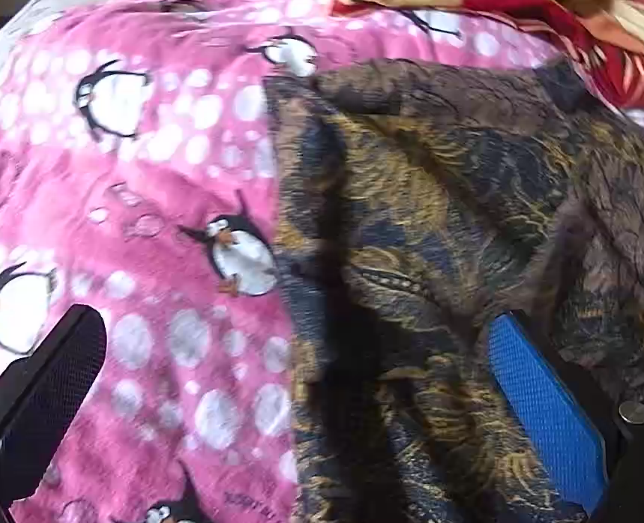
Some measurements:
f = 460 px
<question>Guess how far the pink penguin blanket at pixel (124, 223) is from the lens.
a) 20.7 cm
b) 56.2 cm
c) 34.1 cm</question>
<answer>a</answer>
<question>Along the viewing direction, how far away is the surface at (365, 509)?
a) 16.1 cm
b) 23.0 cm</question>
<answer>a</answer>
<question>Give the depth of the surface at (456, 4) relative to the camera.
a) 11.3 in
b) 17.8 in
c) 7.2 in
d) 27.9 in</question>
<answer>a</answer>
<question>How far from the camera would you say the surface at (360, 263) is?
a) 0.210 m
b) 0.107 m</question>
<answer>a</answer>
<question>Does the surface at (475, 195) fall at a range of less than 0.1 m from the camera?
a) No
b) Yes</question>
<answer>a</answer>
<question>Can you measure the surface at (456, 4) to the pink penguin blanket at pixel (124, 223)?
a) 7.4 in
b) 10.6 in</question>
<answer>b</answer>
